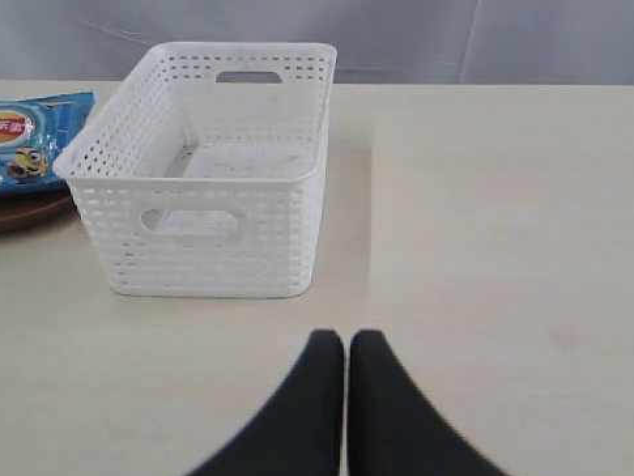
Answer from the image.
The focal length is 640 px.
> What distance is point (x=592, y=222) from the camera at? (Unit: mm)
459 millimetres
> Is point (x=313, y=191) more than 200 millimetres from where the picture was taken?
yes
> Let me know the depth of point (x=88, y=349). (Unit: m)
0.376 metres
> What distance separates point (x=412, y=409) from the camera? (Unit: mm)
88 millimetres
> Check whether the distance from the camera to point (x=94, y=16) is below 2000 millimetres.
yes
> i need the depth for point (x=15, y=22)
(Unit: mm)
1016 millimetres
